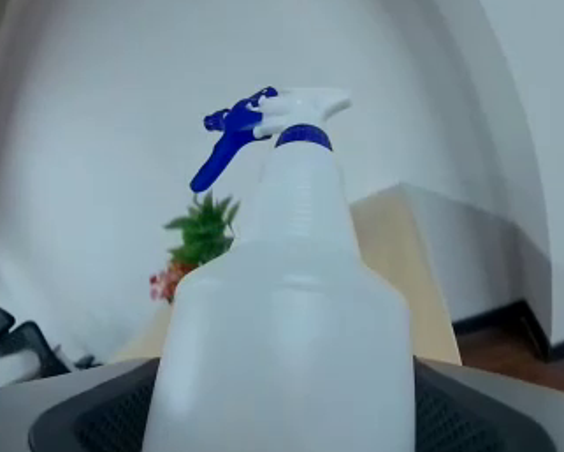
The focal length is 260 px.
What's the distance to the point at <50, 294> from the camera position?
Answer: 1901 millimeters.
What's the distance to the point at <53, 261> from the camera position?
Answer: 1929 millimeters.
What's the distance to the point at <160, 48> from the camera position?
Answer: 921 millimeters.
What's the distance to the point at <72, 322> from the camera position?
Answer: 1956 millimeters.
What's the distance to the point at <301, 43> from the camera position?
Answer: 789 millimeters.
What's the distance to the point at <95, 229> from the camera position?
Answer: 1507 millimeters.
